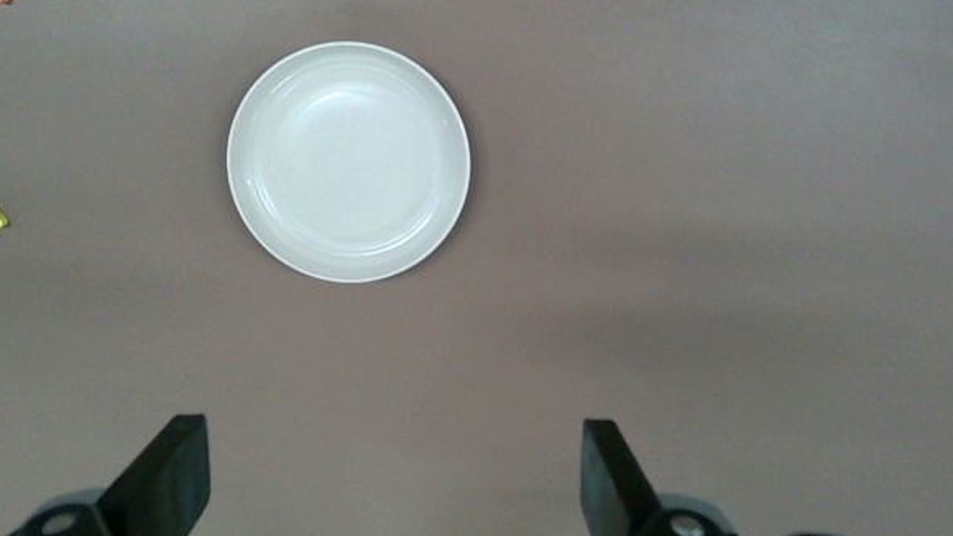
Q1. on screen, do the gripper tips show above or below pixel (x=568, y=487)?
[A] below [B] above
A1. [B]

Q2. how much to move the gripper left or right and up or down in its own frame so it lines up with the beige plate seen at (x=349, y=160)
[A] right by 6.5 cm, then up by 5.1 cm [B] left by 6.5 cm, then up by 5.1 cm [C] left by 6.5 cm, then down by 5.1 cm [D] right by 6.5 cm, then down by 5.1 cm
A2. [B]

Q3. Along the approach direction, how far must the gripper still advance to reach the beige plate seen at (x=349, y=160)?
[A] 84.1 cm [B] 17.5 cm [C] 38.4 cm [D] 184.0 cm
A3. [C]

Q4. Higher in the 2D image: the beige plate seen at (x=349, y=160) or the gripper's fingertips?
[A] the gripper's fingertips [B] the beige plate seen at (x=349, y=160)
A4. [B]

